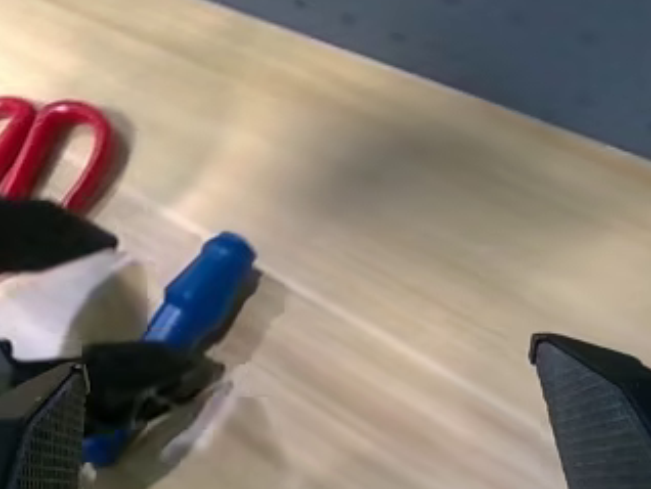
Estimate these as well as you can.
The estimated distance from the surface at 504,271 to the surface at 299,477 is ten centimetres.
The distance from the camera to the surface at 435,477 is twenty-three centimetres.
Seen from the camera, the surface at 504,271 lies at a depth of twenty-seven centimetres.
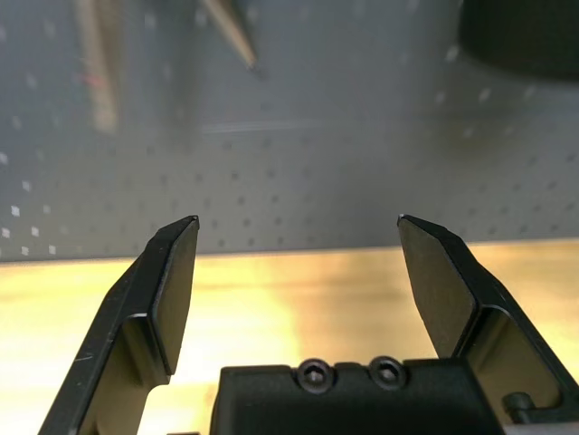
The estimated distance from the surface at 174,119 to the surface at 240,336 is sixteen centimetres.
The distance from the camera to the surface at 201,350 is twenty-six centimetres.
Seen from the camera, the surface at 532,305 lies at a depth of twenty-five centimetres.
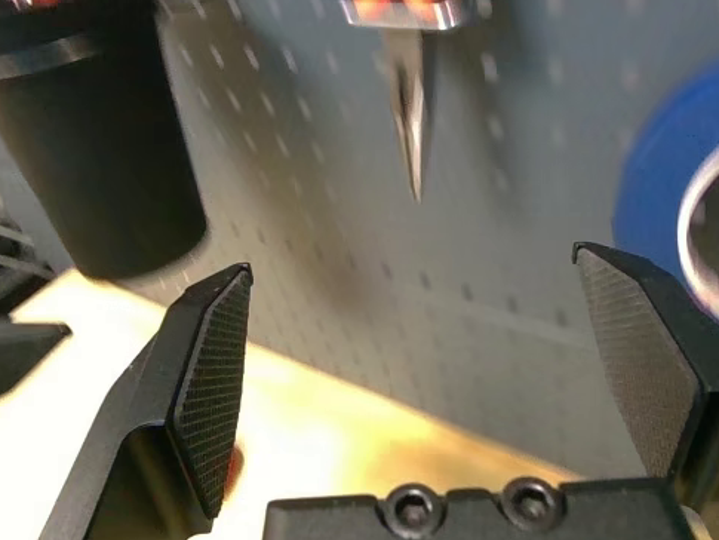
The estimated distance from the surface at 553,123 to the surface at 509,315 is eleven centimetres.
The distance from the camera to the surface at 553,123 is twenty-one centimetres.
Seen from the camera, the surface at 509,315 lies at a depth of thirty centimetres.
